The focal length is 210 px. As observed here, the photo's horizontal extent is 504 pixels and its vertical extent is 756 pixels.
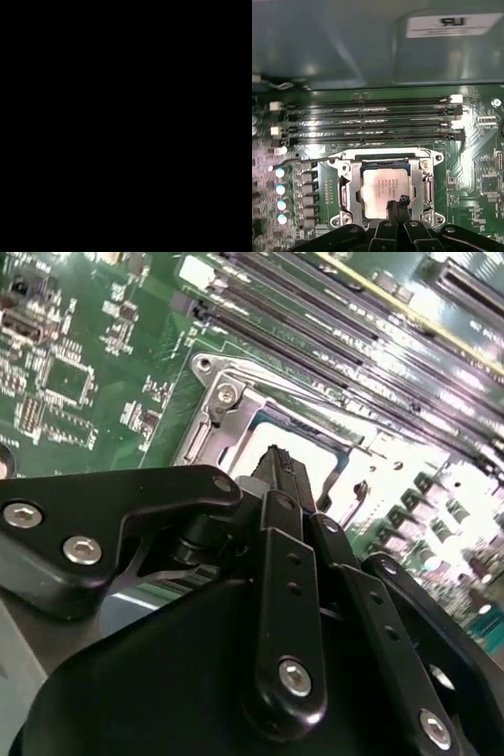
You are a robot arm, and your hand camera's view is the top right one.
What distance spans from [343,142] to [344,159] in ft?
0.049

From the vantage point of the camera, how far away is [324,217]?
189mm

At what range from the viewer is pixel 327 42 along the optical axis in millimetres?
89

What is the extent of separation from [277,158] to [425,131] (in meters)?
0.136

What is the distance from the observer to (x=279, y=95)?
0.621 feet

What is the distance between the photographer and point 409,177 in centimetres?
17.7

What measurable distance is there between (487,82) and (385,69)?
10.0cm

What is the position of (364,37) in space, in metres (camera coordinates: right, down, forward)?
(-0.005, -0.035, 0.084)

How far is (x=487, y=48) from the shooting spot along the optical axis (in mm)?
96

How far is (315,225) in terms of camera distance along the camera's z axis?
0.186 metres

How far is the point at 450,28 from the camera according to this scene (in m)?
0.075

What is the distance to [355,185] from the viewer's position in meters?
0.173

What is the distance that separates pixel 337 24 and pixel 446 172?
15.3 centimetres

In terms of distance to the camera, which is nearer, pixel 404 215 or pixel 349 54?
pixel 349 54

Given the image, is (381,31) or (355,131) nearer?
(381,31)

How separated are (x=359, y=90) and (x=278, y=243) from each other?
160 mm

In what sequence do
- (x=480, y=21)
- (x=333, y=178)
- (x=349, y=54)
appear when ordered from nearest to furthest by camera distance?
(x=480, y=21) < (x=349, y=54) < (x=333, y=178)

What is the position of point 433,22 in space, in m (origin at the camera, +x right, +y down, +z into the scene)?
(0.019, -0.035, 0.070)

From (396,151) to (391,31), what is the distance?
0.121 metres

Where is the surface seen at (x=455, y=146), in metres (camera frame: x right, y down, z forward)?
(0.069, 0.018, 0.182)

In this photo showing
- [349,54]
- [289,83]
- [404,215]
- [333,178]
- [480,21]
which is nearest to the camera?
[480,21]

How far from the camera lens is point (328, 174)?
0.188 m

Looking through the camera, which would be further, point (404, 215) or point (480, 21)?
point (404, 215)
